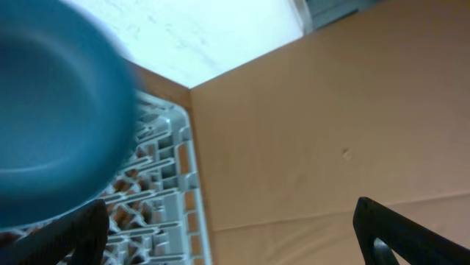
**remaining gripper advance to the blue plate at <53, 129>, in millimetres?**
about 141 mm

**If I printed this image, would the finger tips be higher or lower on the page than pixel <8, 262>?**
higher

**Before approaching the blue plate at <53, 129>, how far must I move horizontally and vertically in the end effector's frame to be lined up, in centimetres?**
17.9 cm left and 2.4 cm down

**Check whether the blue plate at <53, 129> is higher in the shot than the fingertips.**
yes

